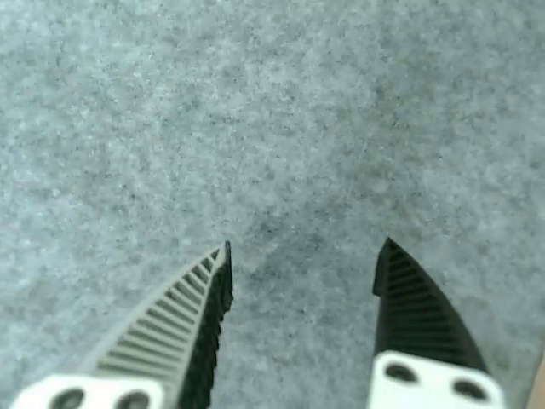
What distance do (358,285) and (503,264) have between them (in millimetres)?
68

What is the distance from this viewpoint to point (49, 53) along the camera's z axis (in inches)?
5.67

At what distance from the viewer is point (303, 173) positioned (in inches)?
6.19

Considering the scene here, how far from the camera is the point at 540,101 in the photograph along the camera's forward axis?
0.174 meters

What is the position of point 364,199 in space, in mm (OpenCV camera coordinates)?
(39, -2, 162)

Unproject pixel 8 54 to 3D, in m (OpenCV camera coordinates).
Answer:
(-0.098, -0.056, 0.142)

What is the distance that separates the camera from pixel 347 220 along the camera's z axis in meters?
0.161

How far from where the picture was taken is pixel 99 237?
5.85 inches

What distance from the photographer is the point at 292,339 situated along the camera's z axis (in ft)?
0.522

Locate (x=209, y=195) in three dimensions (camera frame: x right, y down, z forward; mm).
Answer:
(-25, -4, 153)

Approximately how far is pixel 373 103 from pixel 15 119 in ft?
0.460

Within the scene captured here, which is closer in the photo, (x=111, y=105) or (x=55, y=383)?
(x=55, y=383)

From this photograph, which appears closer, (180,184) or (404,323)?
(404,323)

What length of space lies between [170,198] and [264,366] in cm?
7.8

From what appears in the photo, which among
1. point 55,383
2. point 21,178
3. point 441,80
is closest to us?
point 55,383

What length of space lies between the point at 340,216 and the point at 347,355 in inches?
2.31

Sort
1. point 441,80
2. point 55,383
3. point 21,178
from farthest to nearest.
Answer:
point 441,80 → point 21,178 → point 55,383

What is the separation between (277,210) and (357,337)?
0.064m

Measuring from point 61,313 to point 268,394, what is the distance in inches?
3.43

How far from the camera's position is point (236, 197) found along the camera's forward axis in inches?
6.06

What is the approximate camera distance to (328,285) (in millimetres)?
160

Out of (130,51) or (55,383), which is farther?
(130,51)

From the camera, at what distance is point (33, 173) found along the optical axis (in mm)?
145
